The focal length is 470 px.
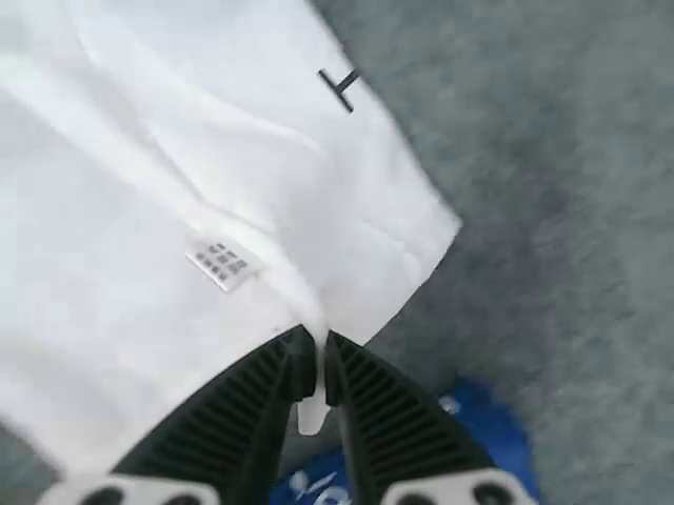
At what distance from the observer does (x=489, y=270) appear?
0.688 feet

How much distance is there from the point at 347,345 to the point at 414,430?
0.03 m

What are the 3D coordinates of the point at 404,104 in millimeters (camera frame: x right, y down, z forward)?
(23, -59, 188)

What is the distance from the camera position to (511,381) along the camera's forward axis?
0.23 meters

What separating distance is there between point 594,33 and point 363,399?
0.18 m

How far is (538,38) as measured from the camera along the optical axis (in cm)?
18.9

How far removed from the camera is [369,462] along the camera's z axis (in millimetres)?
83

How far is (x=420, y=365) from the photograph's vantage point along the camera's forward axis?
215mm

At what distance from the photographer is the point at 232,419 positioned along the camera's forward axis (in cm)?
9.2

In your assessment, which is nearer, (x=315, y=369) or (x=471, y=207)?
(x=315, y=369)

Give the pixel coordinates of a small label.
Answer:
[223, 261]

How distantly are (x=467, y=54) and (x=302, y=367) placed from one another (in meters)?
0.14

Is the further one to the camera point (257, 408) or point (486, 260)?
point (486, 260)

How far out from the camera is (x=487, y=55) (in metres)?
0.19

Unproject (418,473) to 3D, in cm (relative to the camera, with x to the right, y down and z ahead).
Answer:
(1.2, 3.7, 8.0)

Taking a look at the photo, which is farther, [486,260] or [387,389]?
[486,260]

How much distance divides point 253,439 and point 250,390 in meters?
0.01

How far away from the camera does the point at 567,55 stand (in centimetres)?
19.4
